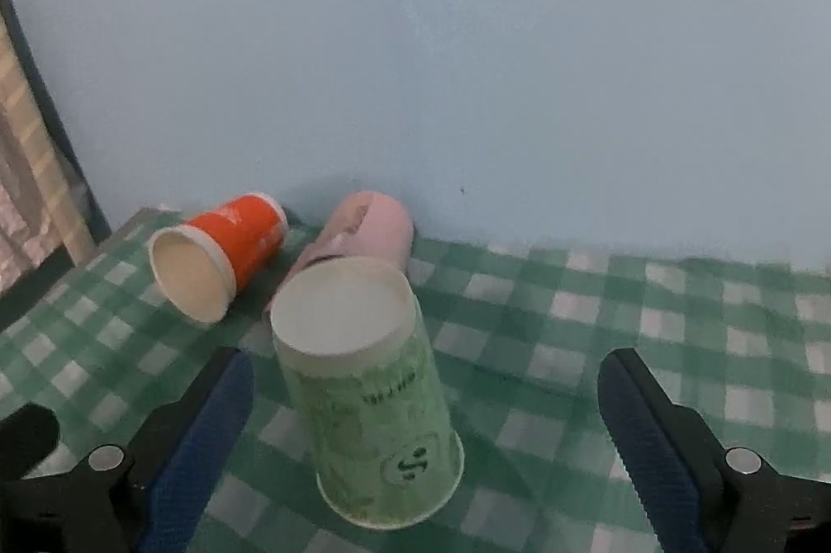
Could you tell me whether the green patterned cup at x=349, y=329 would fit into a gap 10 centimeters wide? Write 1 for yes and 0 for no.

1

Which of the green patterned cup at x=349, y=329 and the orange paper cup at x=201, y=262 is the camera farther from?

orange paper cup

